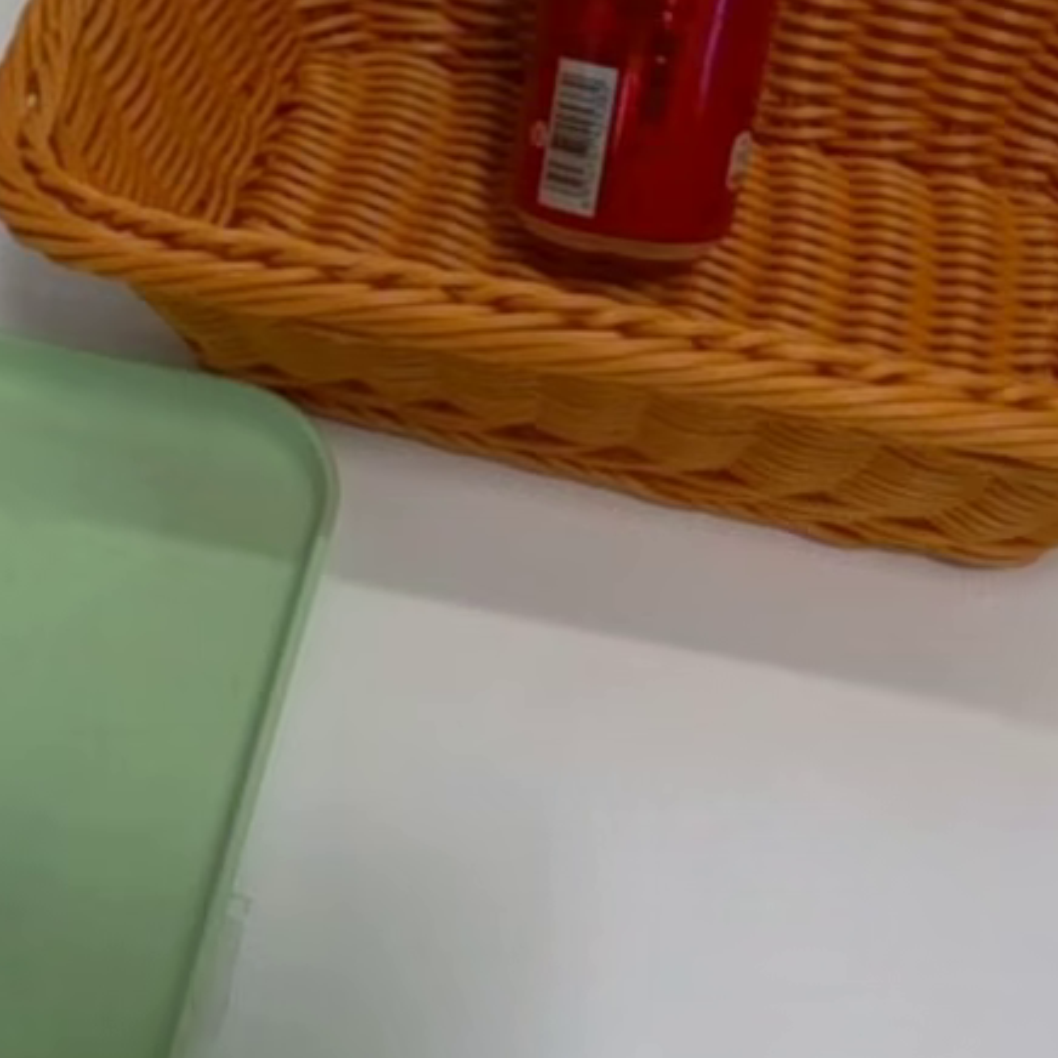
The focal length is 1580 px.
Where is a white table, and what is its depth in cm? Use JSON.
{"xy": [768, 1010], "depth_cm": 33.8}
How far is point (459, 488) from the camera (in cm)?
39.9
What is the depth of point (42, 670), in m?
0.366
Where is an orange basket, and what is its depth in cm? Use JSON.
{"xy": [1008, 328], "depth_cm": 42.0}
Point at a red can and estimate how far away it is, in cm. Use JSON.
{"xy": [649, 66], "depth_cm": 36.9}
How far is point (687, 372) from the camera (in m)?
0.309
